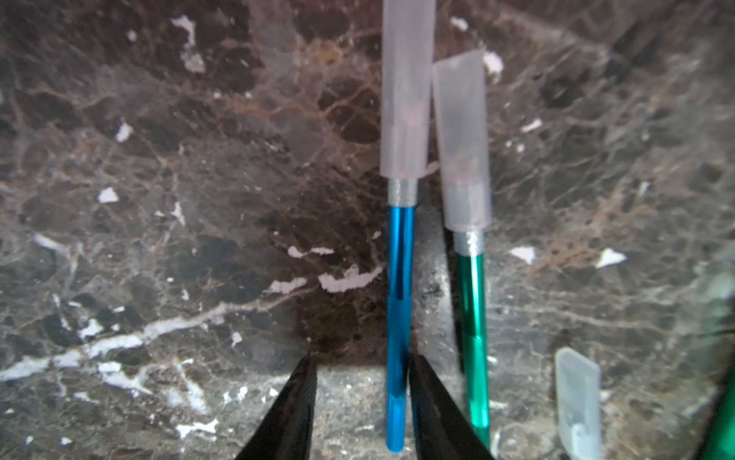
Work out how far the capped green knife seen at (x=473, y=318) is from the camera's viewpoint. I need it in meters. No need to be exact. 0.08
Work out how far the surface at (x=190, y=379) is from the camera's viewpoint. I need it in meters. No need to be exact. 0.10
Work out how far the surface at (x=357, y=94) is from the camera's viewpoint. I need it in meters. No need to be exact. 0.07
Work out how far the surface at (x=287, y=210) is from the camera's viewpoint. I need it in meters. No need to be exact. 0.08
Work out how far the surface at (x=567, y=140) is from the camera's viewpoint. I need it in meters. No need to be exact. 0.07
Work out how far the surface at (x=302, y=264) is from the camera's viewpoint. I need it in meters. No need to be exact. 0.09
